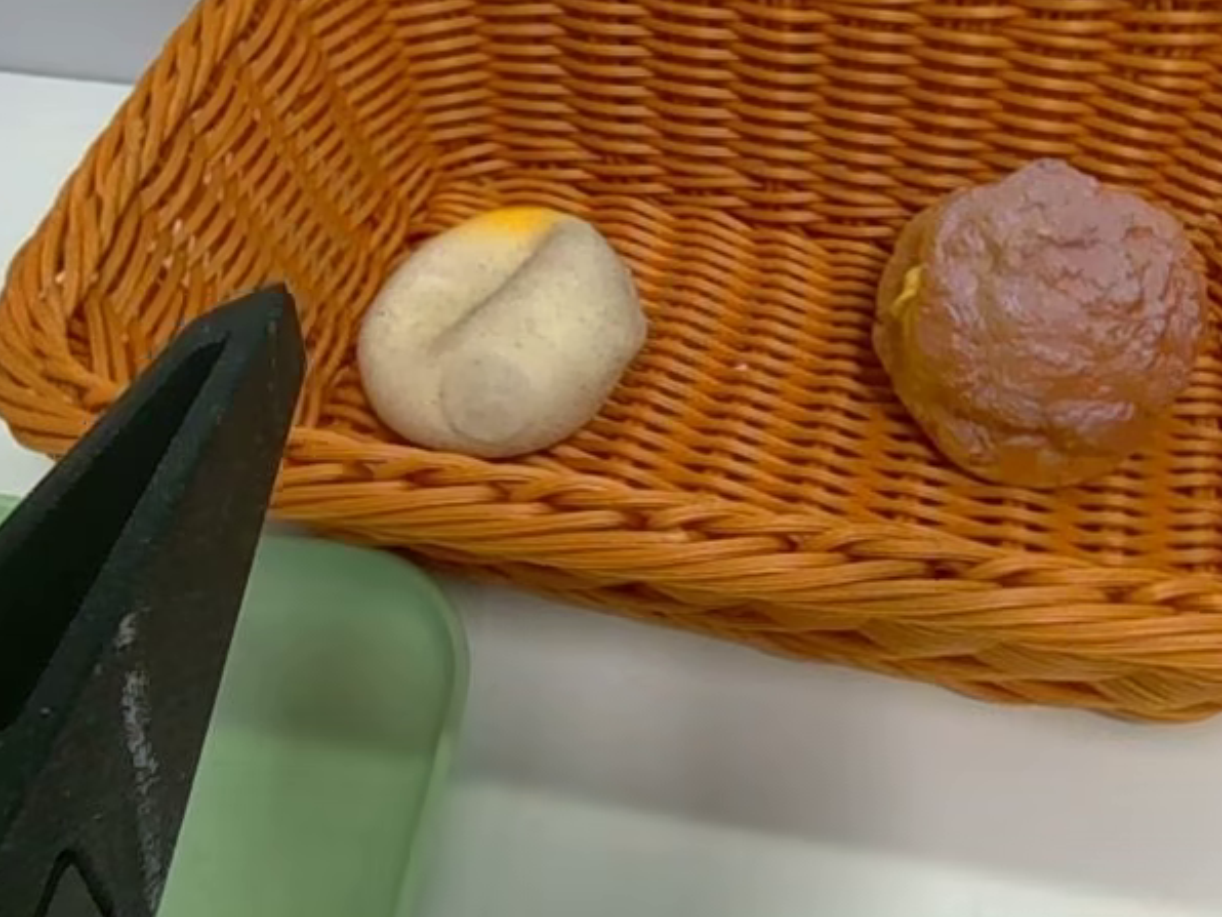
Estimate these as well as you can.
Along the camera's viewing axis, the pink-brown bun at pixel [1044, 321] is 11.4 in out.
Width-wise, the pink-brown bun at pixel [1044, 321] comes in at 2.9 in.
The physical width of the cream bun at pixel [501, 329] comes out to 2.6 in.
The cream bun at pixel [501, 329] lies at roughly 11.8 in from the camera.
